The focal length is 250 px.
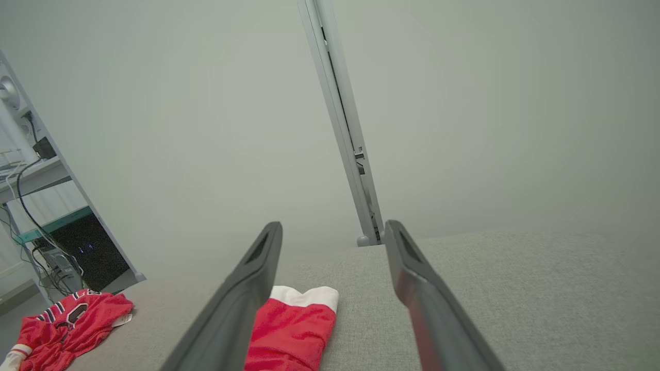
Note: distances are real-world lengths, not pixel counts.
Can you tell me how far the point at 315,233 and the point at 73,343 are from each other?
0.557 meters

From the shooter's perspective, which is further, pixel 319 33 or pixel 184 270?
pixel 184 270

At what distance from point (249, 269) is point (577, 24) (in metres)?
0.753

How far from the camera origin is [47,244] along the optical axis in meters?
1.200

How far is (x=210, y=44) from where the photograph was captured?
650mm

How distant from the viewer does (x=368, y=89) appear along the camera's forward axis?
0.624 m

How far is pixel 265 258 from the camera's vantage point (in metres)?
0.091

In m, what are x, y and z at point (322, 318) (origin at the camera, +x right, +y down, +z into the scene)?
(-0.006, 0.151, 0.286)

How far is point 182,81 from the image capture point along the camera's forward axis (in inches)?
27.41

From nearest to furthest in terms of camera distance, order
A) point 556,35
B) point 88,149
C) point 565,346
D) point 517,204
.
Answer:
1. point 565,346
2. point 556,35
3. point 517,204
4. point 88,149

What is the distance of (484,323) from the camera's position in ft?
0.821

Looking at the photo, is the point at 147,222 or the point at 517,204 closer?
the point at 517,204

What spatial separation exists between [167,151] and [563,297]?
932 mm

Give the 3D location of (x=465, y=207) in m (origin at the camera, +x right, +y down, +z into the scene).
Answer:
(0.365, 0.061, 0.671)

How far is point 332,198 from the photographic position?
0.735 meters

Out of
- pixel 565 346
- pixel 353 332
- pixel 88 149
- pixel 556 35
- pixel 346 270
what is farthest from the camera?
pixel 88 149

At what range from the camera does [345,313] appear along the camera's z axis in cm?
31.6

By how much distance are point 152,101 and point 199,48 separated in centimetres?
22.3

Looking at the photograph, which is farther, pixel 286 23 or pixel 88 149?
pixel 88 149

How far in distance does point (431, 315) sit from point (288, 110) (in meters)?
0.666

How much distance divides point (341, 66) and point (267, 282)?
62.7 cm

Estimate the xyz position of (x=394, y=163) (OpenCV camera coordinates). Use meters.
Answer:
(0.176, -0.057, 0.672)

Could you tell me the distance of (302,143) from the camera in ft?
2.288
